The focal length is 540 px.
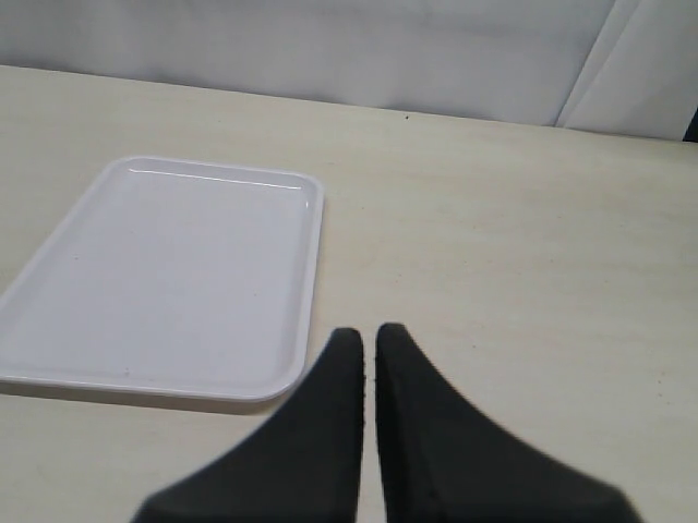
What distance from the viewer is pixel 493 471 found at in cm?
6.0

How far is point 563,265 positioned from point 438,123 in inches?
10.96

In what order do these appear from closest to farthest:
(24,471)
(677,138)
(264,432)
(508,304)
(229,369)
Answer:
1. (264,432)
2. (24,471)
3. (229,369)
4. (508,304)
5. (677,138)

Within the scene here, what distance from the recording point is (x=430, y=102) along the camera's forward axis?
26.35 inches

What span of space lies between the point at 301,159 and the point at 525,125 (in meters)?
0.314

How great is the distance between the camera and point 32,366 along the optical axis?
31.2 centimetres

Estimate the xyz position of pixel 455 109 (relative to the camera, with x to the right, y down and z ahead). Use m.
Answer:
(0.135, -0.163, 0.674)

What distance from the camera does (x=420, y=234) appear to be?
467 mm

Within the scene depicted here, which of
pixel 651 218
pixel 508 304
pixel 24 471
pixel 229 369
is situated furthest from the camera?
pixel 651 218

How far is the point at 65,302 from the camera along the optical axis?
1.165 ft

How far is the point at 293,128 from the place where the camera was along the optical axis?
61.4 cm

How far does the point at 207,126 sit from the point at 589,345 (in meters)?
0.432

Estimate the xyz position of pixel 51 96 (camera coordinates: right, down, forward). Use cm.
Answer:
(-33.0, -15.9, 60.5)

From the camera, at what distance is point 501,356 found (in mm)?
362

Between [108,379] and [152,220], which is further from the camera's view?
[152,220]

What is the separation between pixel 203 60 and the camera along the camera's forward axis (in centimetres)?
65.4

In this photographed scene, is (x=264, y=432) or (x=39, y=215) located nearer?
(x=264, y=432)

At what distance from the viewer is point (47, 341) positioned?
0.328m

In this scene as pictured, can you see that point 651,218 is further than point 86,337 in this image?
Yes

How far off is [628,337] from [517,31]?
1.215 ft

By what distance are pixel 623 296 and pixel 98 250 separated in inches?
15.96

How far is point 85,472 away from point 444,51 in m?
0.544

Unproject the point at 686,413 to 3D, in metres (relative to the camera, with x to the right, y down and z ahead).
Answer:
(0.214, 0.110, 0.342)
